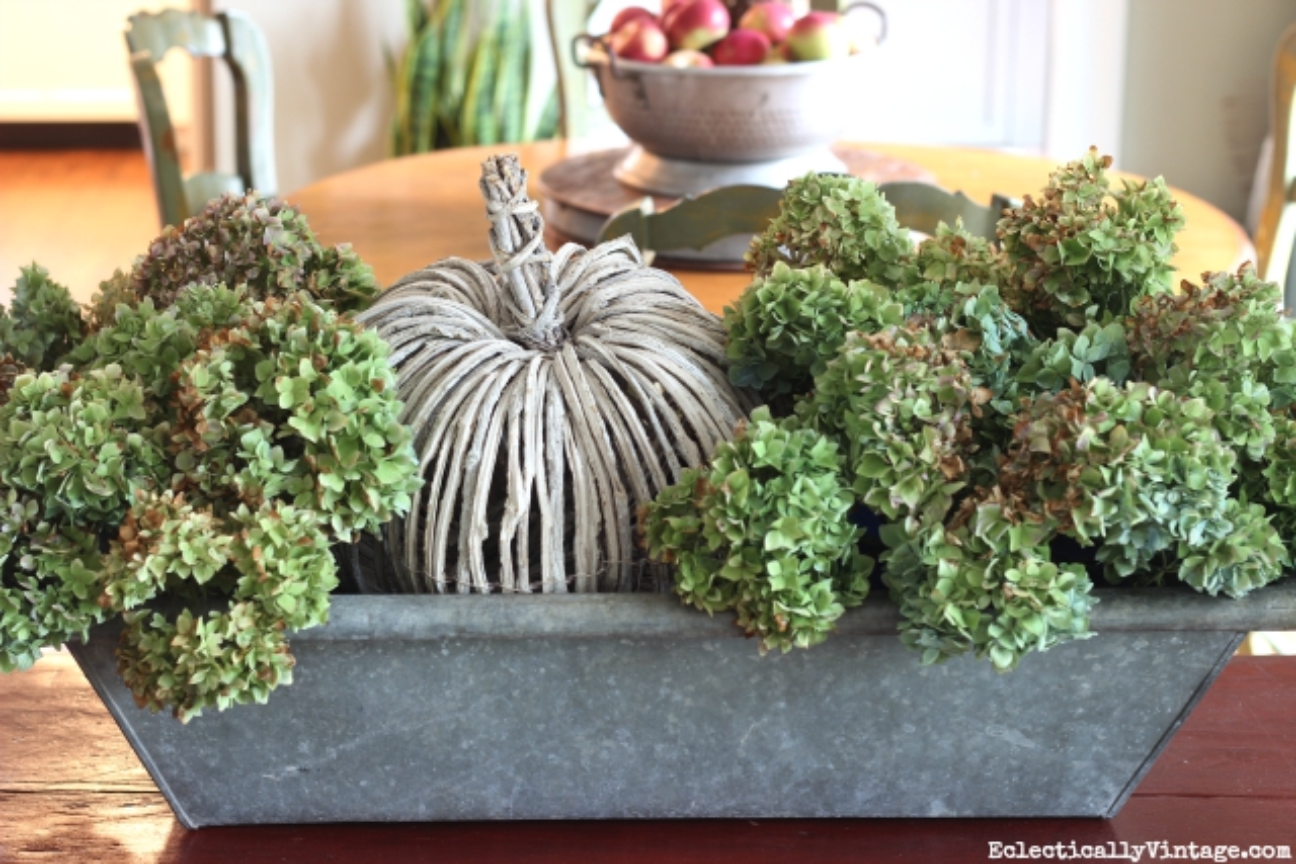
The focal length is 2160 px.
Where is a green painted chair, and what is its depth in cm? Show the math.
Location: (764, 207)
Opposite edges: (602, 227), (1011, 203)
Span in the image = sqrt((1011 - 602)^2 + (227 - 203)^2) = 410 px
True span ≈ 39.2 cm
Distance = focal length * true span / span in the image = 2160 * 39.2 / 410 = 206.5 cm
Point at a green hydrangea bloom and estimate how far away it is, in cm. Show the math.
Location: (252, 255)
Opposite edges: (148, 247), (367, 266)
Span in the image = sqrt((367 - 148)^2 + (266 - 247)^2) = 220 px
True span ≈ 14.4 cm
Distance = focal length * true span / span in the image = 2160 * 14.4 / 220 = 141.4 cm
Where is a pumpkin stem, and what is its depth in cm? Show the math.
Location: (521, 255)
Opposite edges: (497, 156), (545, 349)
Span in the image = sqrt((545 - 497)^2 + (349 - 156)^2) = 199 px
True span ≈ 12.2 cm
Distance = focal length * true span / span in the image = 2160 * 12.2 / 199 = 132.4 cm
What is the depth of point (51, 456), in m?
1.206
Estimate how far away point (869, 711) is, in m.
1.260
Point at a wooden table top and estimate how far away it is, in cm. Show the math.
Location: (456, 215)
Opposite edges: (294, 199), (1242, 231)
Span in the image = sqrt((1242 - 294)^2 + (231 - 199)^2) = 949 px
True span ≈ 115.1 cm
Distance = focal length * true span / span in the image = 2160 * 115.1 / 949 = 262.0 cm
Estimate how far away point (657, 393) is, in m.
1.301
